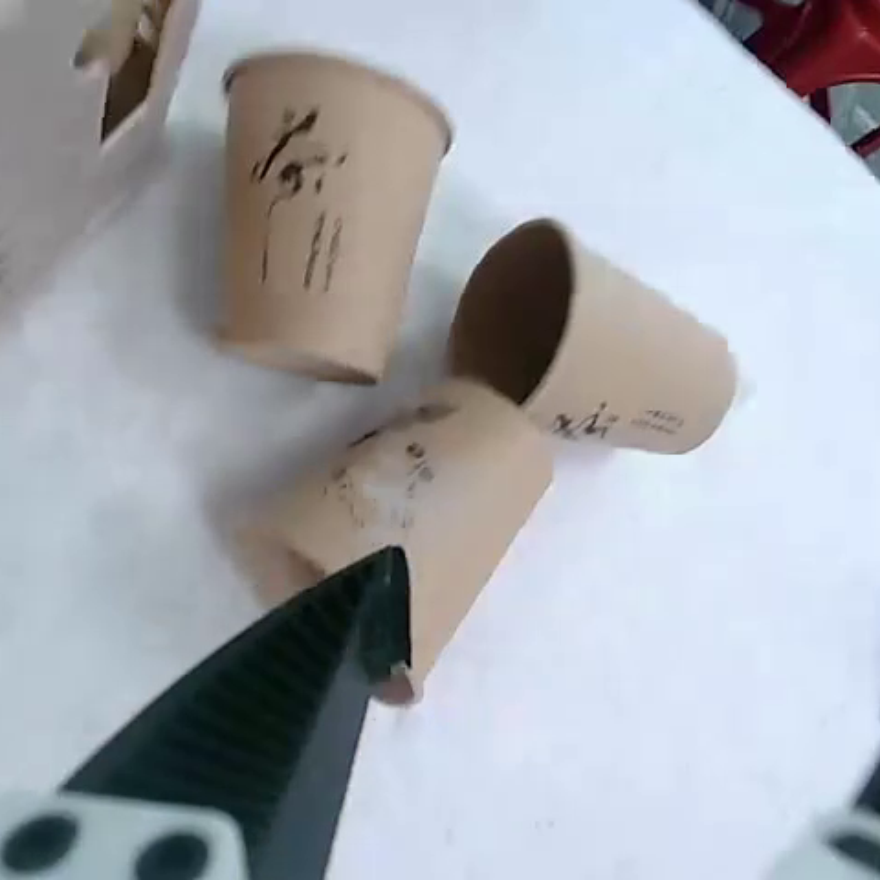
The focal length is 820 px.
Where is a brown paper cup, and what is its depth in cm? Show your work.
Position in the image: (334, 145)
Opposite edges: (228, 194), (417, 239)
Size in the image = √((417 - 228)² + (239 - 194)²) = 194 px
True size ≈ 5.9 cm
Depth = focal length · true size / size in the image = 820 · 5.9 / 194 = 24.9 cm
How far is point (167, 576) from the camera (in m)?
0.27
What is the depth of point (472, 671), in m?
0.32
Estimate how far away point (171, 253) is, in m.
0.28
